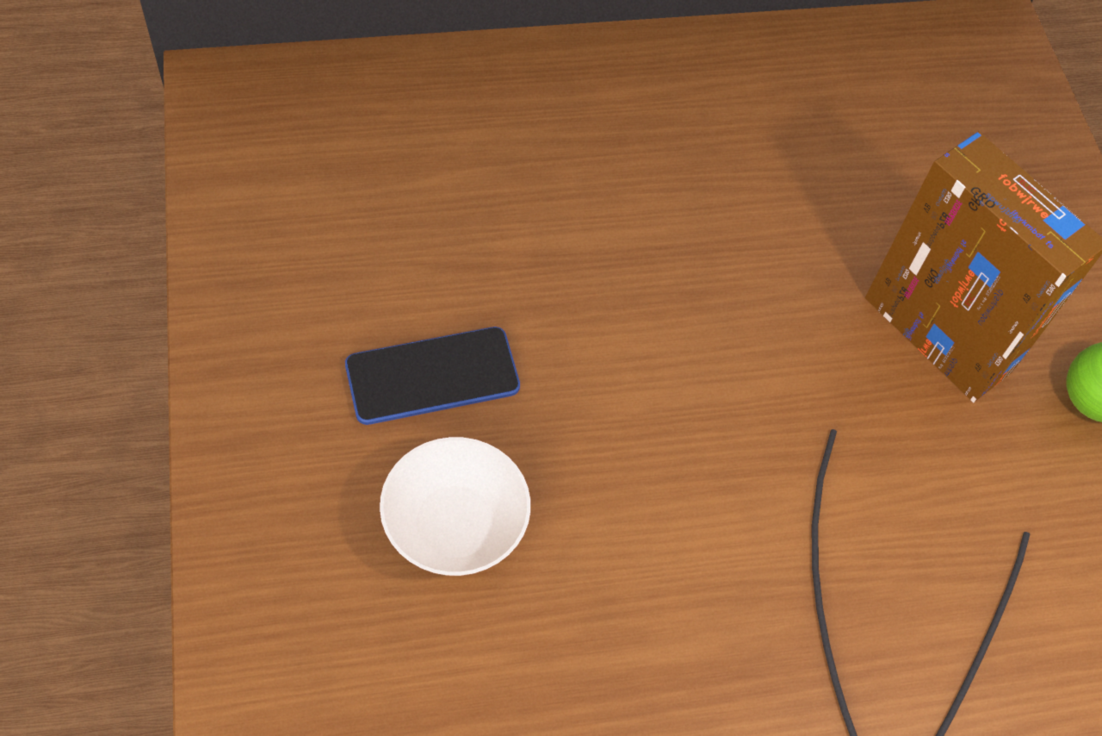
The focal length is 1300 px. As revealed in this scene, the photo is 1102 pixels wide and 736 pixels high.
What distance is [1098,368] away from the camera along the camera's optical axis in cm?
122.9

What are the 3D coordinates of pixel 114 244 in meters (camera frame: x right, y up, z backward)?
(-0.753, 0.213, -2.239)

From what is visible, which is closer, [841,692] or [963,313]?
[841,692]

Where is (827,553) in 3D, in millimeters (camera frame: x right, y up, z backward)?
(253, -169, -1187)

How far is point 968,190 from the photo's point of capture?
3.696ft

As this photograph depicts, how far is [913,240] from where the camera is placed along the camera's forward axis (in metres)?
1.22

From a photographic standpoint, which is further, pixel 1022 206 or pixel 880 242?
pixel 880 242

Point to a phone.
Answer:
(431,375)

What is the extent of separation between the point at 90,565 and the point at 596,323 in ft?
3.42

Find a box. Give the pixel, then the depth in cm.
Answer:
(981, 265), 116.3 cm

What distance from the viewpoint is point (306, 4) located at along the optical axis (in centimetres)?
140.7

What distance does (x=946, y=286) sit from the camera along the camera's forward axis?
1.22m

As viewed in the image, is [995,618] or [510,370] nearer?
[995,618]

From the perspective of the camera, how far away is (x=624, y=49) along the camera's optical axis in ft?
4.86

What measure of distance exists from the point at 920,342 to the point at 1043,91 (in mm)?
405

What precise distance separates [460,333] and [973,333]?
488 mm

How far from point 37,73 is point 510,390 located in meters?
1.60

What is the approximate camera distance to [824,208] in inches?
54.56

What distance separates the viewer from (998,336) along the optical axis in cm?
119.6
